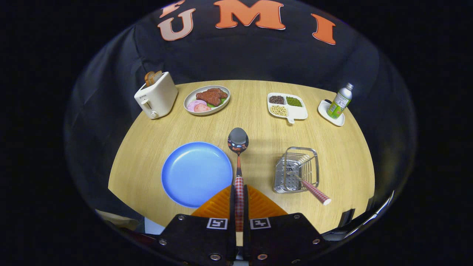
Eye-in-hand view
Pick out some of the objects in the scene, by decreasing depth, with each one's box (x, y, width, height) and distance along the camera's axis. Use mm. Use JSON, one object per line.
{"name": "oval food plate", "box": [184, 85, 47, 31], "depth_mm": 489}
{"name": "brown cooked meat", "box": [196, 90, 25, 16], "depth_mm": 453}
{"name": "white divided dish", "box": [318, 100, 27, 26], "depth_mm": 419}
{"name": "white divided dish", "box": [267, 93, 41, 31], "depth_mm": 391}
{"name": "white toaster", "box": [134, 72, 44, 47], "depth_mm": 365}
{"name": "blue plate", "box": [161, 142, 72, 66], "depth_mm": 295}
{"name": "metal wire basket", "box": [273, 147, 46, 46], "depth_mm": 264}

